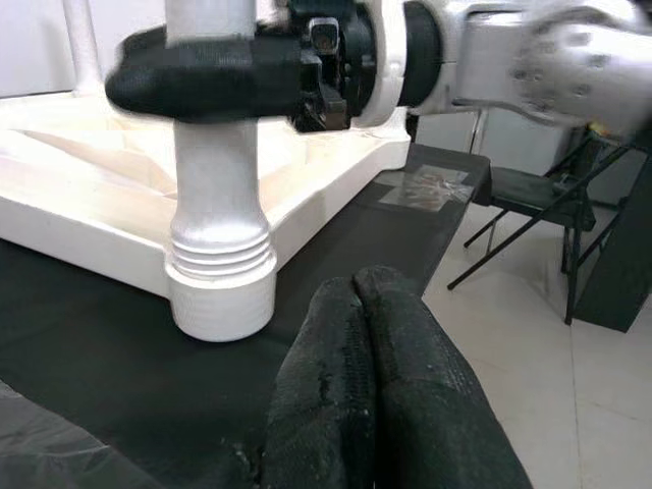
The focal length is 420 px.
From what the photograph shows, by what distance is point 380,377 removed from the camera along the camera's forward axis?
0.064m

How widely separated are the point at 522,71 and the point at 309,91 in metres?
0.097

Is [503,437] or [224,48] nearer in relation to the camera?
[503,437]

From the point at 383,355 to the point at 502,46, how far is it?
0.550 ft

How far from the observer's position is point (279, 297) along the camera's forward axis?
0.803 feet

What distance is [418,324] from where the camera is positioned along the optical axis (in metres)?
0.071

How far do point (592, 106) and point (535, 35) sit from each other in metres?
0.039

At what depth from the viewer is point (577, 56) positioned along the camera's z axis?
6.65 inches

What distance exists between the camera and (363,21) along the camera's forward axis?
0.166m

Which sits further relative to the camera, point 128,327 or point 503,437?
point 128,327

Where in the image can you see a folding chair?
(540, 204)

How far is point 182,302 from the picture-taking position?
201 millimetres

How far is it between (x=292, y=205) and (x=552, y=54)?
16.0 centimetres

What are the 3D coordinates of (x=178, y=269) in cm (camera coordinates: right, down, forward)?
(-7.5, 1.3, 20.1)

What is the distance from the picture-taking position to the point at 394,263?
30.6 cm

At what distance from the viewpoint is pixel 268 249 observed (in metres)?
0.213

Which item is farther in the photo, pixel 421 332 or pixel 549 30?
pixel 549 30

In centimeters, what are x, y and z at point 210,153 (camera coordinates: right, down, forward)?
(-5.1, -3.7, 17.2)
